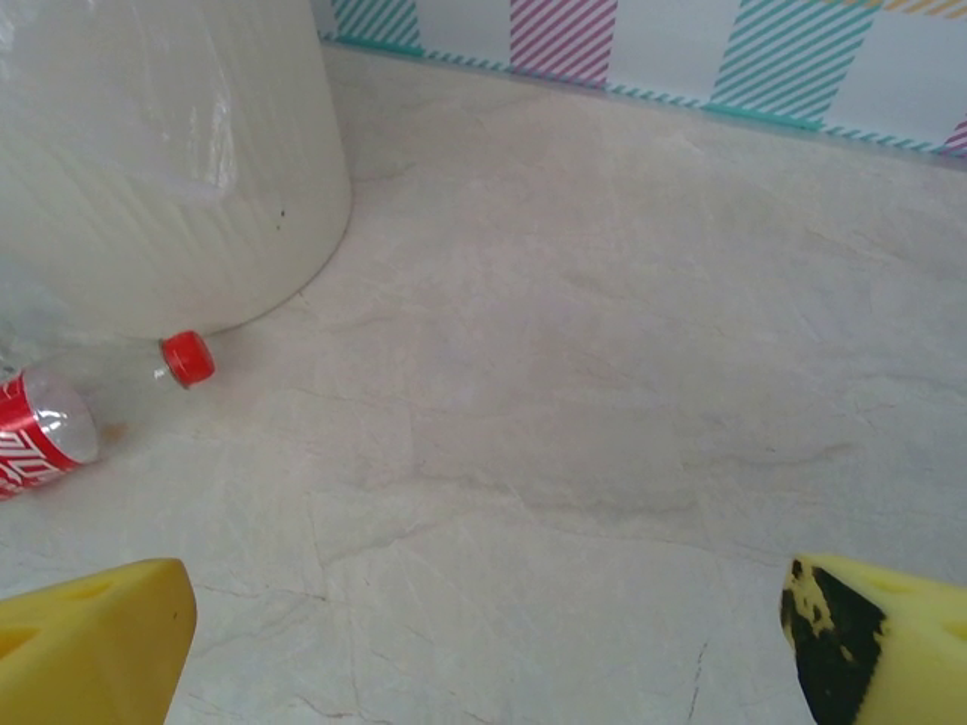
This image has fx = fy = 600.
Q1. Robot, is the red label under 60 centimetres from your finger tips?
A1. yes

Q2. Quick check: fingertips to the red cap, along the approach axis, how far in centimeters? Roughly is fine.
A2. 23

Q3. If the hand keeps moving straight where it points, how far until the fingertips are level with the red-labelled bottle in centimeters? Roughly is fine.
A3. 22

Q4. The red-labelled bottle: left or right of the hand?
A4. left

